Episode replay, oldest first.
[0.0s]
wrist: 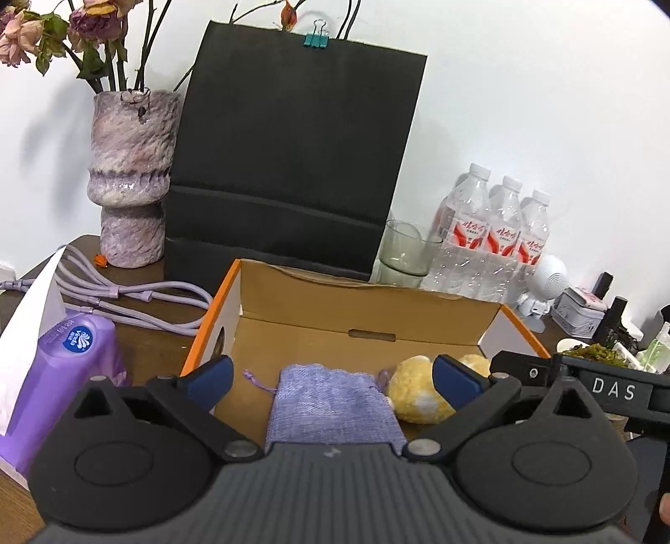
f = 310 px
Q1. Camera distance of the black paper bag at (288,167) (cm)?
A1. 32.1 cm

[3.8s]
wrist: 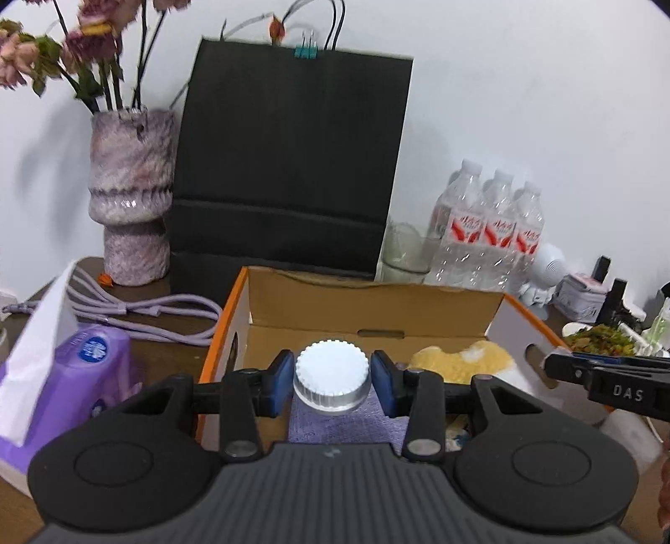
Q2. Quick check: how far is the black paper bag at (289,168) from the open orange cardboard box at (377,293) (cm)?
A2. 17.1 cm

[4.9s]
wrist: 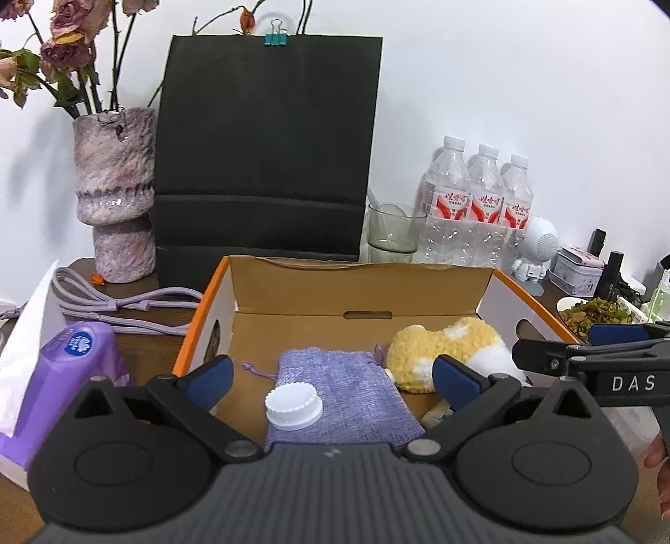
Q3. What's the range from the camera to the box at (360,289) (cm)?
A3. 35.5 cm

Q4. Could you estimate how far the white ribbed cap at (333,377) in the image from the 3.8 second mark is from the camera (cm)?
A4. 13.7 cm

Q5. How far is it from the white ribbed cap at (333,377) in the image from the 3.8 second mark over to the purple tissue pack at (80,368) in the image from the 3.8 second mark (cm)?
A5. 16.0 cm

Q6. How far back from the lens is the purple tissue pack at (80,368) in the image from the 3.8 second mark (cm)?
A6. 14.3 cm

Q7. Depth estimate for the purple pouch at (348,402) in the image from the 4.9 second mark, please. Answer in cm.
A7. 21.2 cm

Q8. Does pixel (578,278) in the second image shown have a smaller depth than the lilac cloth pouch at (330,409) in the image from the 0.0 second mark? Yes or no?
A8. no

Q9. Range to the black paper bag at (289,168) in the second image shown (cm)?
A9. 32.9 cm

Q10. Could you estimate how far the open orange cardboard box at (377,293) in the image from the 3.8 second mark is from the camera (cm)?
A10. 34.7 cm

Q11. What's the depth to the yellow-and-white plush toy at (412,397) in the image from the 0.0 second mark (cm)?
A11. 23.7 cm

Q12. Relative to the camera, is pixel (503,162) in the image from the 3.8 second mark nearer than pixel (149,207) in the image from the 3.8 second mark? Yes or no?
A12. no

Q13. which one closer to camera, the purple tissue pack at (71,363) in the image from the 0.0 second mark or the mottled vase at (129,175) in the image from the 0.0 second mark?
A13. the purple tissue pack

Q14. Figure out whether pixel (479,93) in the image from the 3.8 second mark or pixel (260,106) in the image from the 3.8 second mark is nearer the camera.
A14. pixel (260,106) in the image from the 3.8 second mark

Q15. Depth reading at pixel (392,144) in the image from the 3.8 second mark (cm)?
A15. 31.8 cm

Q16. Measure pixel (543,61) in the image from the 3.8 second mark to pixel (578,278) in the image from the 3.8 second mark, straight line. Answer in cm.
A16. 43.3 cm

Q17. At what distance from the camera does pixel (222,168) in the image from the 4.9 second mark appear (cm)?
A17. 32.3 cm

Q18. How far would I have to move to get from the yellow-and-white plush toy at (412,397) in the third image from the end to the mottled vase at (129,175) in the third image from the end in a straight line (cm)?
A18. 38.9 cm

